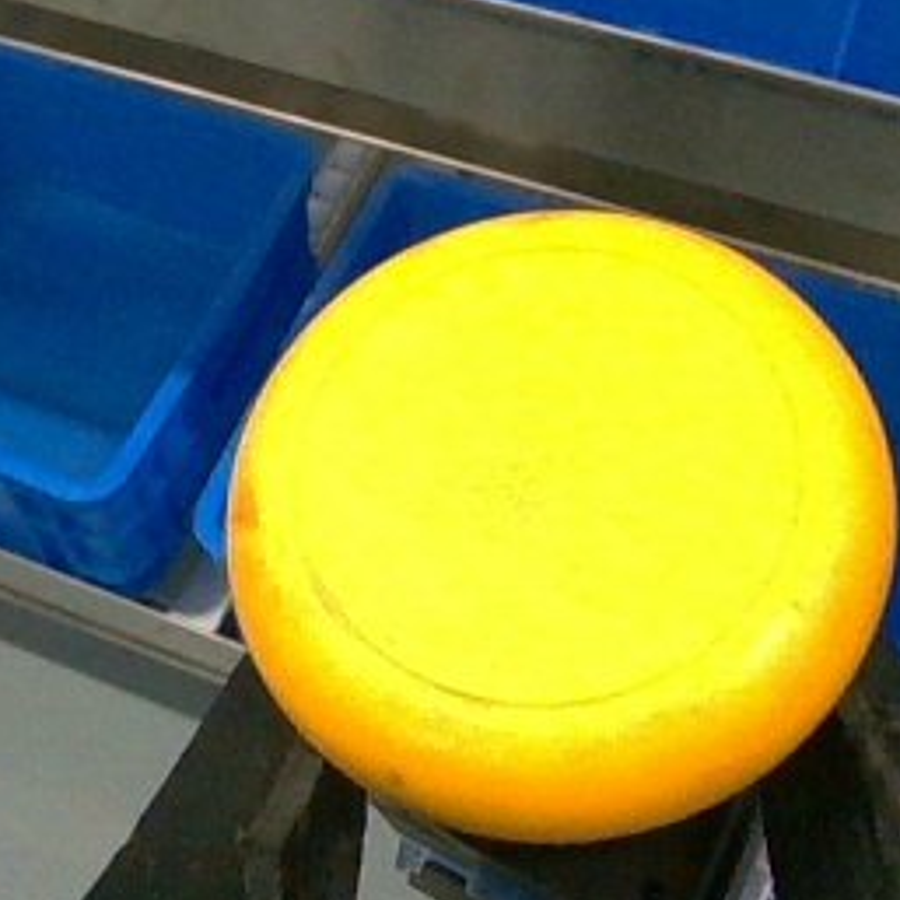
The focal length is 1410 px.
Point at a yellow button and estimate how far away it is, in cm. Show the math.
Pixel: (565, 502)
Opposite edges: (232, 527), (894, 527)
Size in pixels = 894 - 232 = 662 px
Physical size ~ 3.6 cm
Distance = focal length * physical size / size in pixels = 1410 * 3.6 / 662 = 7.7 cm
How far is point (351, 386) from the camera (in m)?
0.080
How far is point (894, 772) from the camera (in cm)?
6.8
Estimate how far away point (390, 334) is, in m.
0.083
